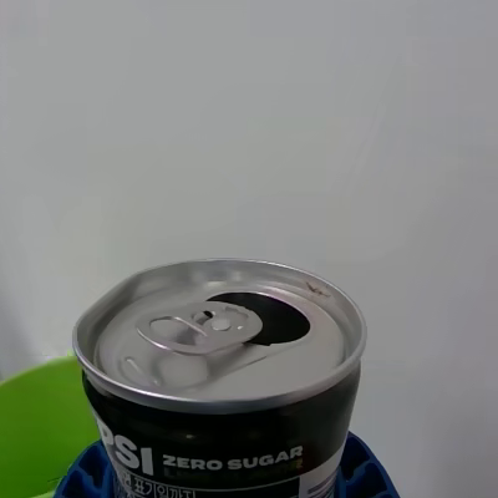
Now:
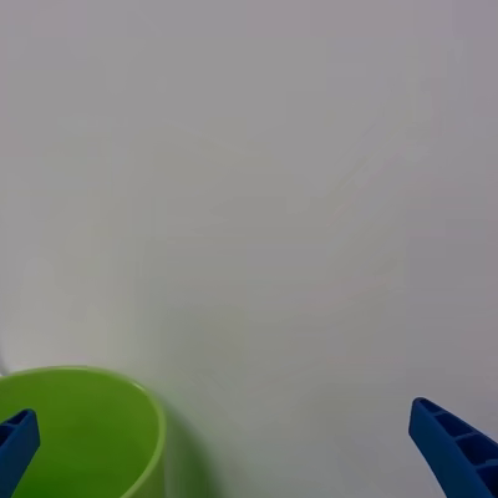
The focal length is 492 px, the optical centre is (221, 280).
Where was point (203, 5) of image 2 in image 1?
[142, 30]
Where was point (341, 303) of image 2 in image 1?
[278, 262]
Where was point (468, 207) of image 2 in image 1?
[347, 166]
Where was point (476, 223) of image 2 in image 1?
[354, 178]
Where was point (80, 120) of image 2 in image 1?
[68, 139]
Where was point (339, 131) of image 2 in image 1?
[251, 119]
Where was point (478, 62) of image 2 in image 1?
[331, 51]
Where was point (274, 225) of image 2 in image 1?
[221, 205]
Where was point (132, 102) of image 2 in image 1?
[104, 118]
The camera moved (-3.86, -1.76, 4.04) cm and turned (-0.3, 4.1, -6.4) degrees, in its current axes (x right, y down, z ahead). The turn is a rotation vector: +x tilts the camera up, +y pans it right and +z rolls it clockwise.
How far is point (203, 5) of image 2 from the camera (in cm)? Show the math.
Same point in image 1: (142, 30)
Lens distortion: small
With the camera's turn undone = (142, 30) rotated by (0.3, -4.1, 6.4) degrees = (134, 14)
Disparity in x = 134 - 203 = -69 px
Pixels from centre = 134 - 221 = -87 px
Depth = (focal length × move right - pixels from centre × move ahead) / disparity = (492 × (-3.86) - (-87) × 4.04) / (-69) = (-1899.12 - (-351.48)) / (-69) = -1547.64 / (-69) = 22.4 cm
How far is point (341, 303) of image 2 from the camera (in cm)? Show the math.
Same point in image 1: (278, 262)
Lens distortion: small
With the camera's turn undone = (278, 262) rotated by (0.3, -4.1, 6.4) degrees = (244, 264)
Disparity in x = 244 - 341 = -97 px
Pixels from centre = 244 - 221 = 23 px
Depth = (focal length × move right - pixels from centre × move ahead) / disparity = (492 × (-3.86) - 23 × 4.04) / (-97) = (-1899.12 - 92.92) / (-97) = -1992.04 / (-97) = 20.5 cm
